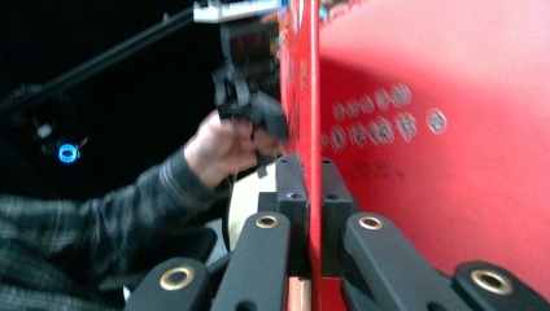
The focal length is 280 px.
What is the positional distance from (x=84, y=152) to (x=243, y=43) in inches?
44.55

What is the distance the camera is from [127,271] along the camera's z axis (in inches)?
16.99

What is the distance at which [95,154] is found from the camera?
1141mm

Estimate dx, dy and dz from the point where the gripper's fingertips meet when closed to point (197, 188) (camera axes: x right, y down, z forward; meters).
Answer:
(-0.114, 0.039, 0.276)

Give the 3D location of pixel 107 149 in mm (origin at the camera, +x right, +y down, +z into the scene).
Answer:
(-686, -23, 1149)

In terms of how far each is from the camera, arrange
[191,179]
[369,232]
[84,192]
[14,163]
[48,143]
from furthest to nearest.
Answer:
[84,192] > [48,143] > [14,163] > [191,179] > [369,232]

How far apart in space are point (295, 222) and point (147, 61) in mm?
1166

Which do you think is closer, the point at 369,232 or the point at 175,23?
the point at 369,232

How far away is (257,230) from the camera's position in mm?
68

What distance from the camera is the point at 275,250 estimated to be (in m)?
0.061

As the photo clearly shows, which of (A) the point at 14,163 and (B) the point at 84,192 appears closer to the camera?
(A) the point at 14,163

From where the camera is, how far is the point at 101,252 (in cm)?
42.2

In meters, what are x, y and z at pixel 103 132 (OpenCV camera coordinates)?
(-0.686, -0.090, 1.122)

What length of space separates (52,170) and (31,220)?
91.4 centimetres

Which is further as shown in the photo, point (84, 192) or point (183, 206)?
point (84, 192)

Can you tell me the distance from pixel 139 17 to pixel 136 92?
0.904 feet

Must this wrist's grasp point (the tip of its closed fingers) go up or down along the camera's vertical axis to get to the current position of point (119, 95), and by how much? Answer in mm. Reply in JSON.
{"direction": "up", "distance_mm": 240}

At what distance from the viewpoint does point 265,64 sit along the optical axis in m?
0.278

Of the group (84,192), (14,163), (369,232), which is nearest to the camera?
(369,232)

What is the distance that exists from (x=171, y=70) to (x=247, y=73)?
95.0cm

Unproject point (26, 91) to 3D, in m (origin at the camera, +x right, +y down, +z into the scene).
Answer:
(-0.861, -0.222, 0.972)

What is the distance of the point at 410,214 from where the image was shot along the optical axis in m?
0.185

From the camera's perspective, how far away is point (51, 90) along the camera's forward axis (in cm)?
96.3

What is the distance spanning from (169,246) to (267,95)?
0.330 metres

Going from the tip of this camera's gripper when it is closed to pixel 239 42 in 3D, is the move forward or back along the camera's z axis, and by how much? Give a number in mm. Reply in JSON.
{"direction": "forward", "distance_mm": 150}

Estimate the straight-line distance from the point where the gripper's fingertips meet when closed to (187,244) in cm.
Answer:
41.0

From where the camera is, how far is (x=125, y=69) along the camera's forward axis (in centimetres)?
105.8
